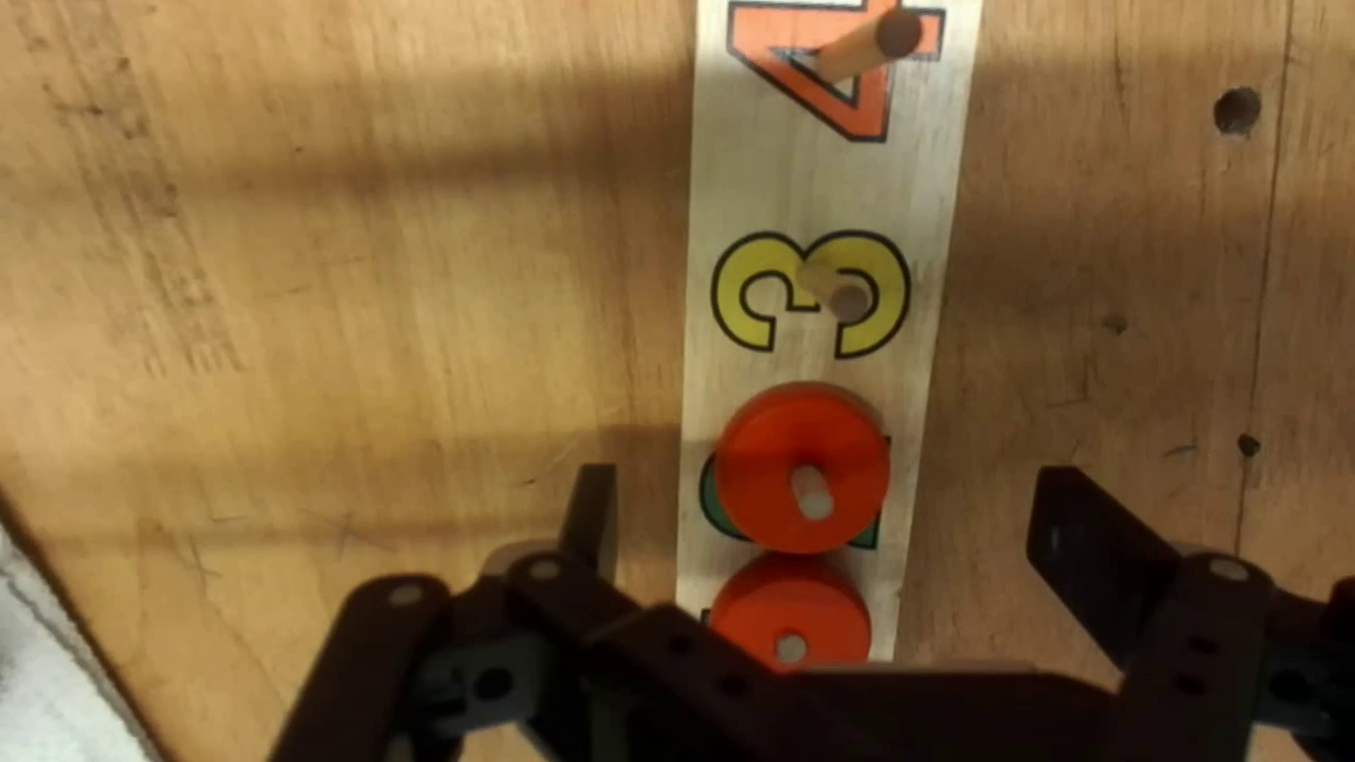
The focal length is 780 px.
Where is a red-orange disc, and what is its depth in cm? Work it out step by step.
Pixel: (791, 452)
Edges: (707, 468), (889, 468)
Size in the image = 889 - 707 = 182 px
Actual size: about 4.0 cm
Depth = focal length * actual size / size in the image = 780 * 4.0 / 182 = 17.1 cm
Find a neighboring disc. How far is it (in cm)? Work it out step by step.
Pixel: (789, 601)
Edges: (709, 612), (867, 612)
Size in the image = 867 - 709 = 158 px
Actual size: about 3.6 cm
Depth = focal length * actual size / size in the image = 780 * 3.6 / 158 = 17.8 cm
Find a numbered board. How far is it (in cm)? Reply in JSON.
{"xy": [814, 191], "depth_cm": 16.6}
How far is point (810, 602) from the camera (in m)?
0.175
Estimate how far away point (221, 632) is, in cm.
19.7
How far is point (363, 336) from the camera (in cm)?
17.5
